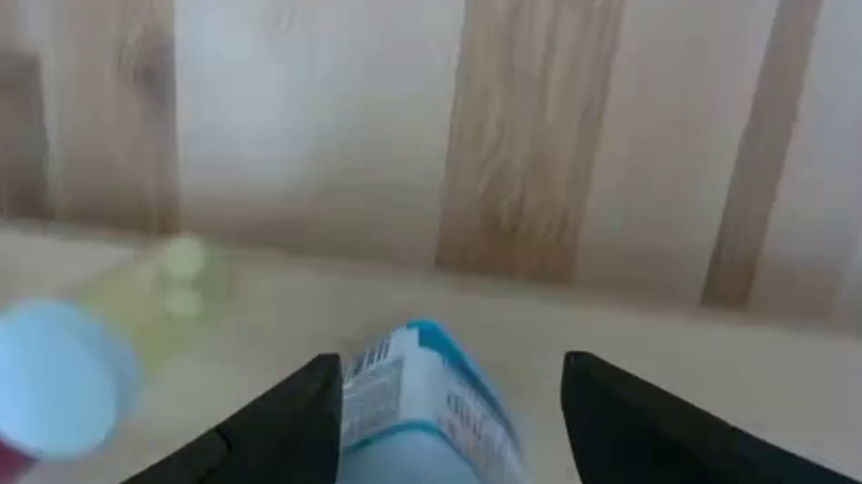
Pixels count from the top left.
Find the left/right offset of the white cap near (51, 371) relative to the tips of the gripper. (in metres) No need to be exact. Return JSON. Use signs: + is left.
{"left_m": 0.07}
